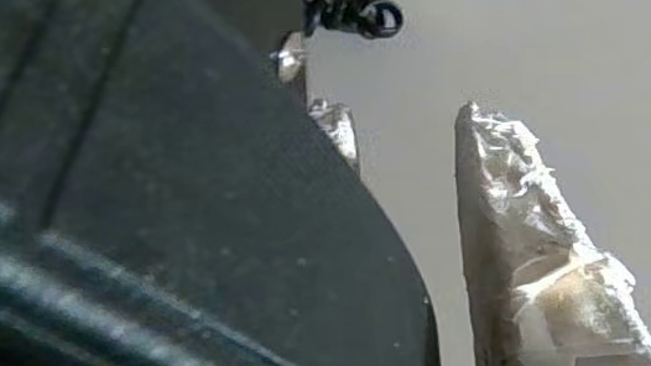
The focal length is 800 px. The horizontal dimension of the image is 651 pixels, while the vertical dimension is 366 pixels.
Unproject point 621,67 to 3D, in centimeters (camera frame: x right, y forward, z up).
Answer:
(11.0, 29.2, 4.3)

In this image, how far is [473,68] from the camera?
1.013 feet

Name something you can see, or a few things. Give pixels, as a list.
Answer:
- case [142,141]

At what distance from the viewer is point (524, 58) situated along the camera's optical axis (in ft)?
0.994

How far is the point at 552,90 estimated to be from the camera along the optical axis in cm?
29.8

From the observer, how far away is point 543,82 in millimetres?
300

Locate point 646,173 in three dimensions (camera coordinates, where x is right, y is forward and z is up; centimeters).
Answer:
(11.6, 28.4, 0.3)

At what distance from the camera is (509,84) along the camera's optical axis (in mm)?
303

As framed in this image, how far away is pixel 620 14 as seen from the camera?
0.295 m

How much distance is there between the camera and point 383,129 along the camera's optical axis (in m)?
0.319

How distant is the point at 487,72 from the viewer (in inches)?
12.08
